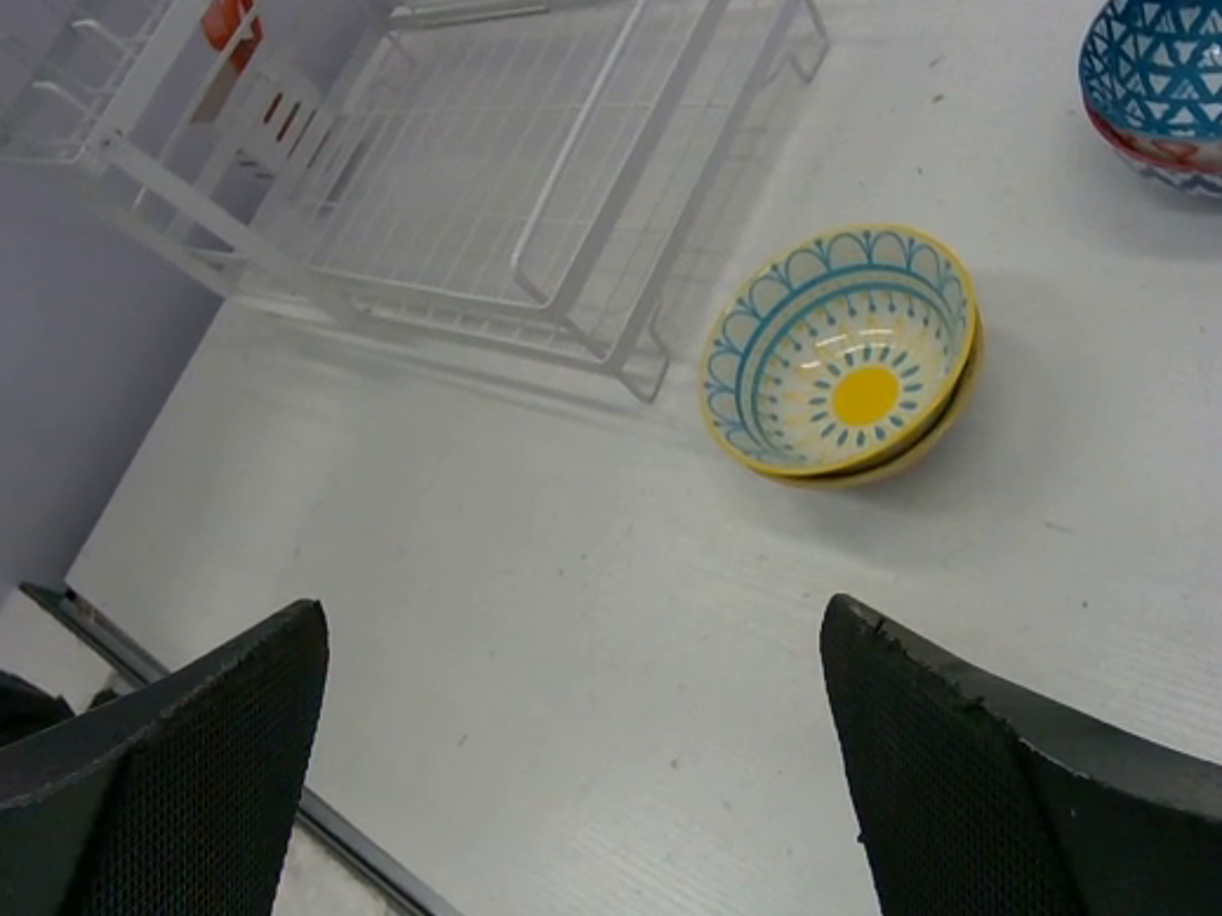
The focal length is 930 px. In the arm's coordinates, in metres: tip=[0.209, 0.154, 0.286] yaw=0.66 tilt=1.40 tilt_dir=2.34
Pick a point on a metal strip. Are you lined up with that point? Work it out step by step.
Metal strip: at (415, 903)
Spot straight below the gripper: (958, 814)
Error right in the image ≈ -0.267 m
Error up in the image ≈ -0.022 m
Image right, in the arm's axes = (cos(yaw), sin(yaw)) = (cos(0.66), sin(0.66)) = (0.790, 0.613)
Image up, in the arm's axes = (-sin(yaw), cos(yaw)) = (-0.613, 0.790)
Move = error right × image right + error up × image up = -0.267 × (0.790, 0.613) + (-0.022) × (-0.613, 0.790) = (-0.197, -0.181) m
New position = tip + move = (0.209, 0.154) + (-0.197, -0.181) = (0.012, -0.027) m
Length of the move = √((-0.197)² + (-0.181)²) = 0.268 m
Lined up (within 0.02 m)? 0.268 ≥ 0.02, so no
